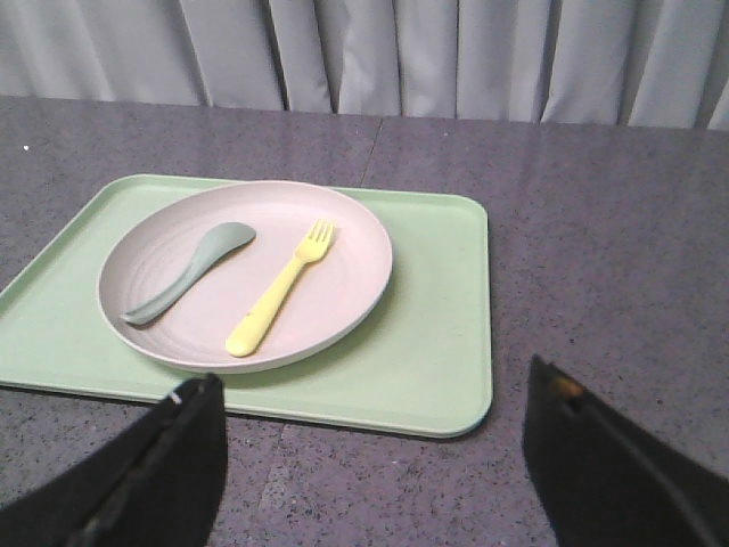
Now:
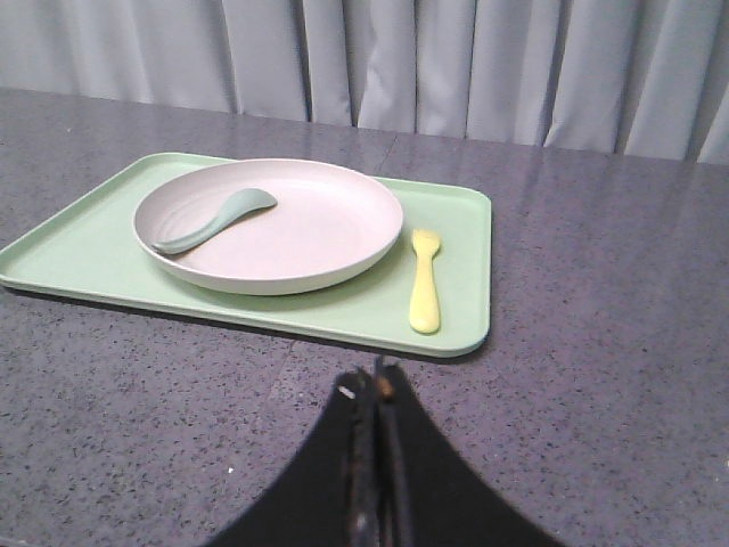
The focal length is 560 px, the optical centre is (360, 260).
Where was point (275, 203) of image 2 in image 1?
[253, 236]
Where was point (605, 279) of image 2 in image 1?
[614, 306]
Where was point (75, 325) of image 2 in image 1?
[48, 424]
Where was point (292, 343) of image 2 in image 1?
[280, 428]
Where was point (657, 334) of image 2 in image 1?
[673, 379]
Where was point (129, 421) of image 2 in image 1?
out of view
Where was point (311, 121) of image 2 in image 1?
[287, 109]
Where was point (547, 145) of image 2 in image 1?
[545, 120]
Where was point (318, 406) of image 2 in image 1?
[312, 515]
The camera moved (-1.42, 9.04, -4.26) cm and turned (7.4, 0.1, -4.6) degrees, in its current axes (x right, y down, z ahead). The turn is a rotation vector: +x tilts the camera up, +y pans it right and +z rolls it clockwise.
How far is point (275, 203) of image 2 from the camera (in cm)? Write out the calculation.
Same point in image 1: (253, 236)
Lens distortion: small
Corrected for the turn = (253, 236) rotated by (-7.4, -0.1, 4.6) degrees = (251, 300)
Shift in y = 300 - 203 = 97 px
Pixels from centre = 300 - 260 = 40 px
Depth = (focal length * move down - pixels from centre * move ahead) / shift = (560 * 9.04 - 40 * (-4.26)) / 97 = (5062.4 - (-170.4)) / 97 = 5232.8 / 97 = 53.9 cm
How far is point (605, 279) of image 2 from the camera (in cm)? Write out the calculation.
Same point in image 1: (614, 306)
Lens distortion: small
Corrected for the turn = (614, 306) rotated by (-7.4, -0.1, 4.6) degrees = (611, 401)
Shift in y = 401 - 279 = 122 px
Pixels from centre = 401 - 260 = 141 px
Depth = (focal length * move down - pixels from centre * move ahead) / shift = (560 * 9.04 - 141 * (-4.26)) / 122 = (5062.4 - (-600.66)) / 122 = 5663.06 / 122 = 46.4 cm
